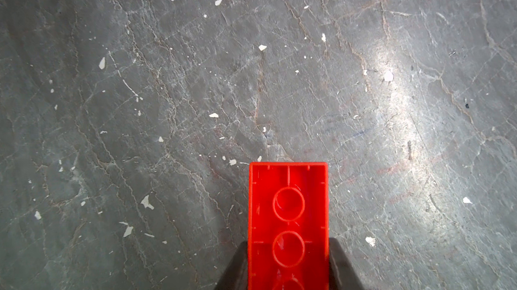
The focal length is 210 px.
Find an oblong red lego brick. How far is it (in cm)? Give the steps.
Pixel: (287, 217)
Edges: (248, 246), (328, 246)
Apparent size = 328 − 248 = 80 px
Physical size ≈ 3.0 cm
Depth = focal length × physical size ÷ apparent size = 210 × 3.0 ÷ 80 = 7.9 cm
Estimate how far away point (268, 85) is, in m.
0.160
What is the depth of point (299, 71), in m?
0.159
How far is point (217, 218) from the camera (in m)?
0.156
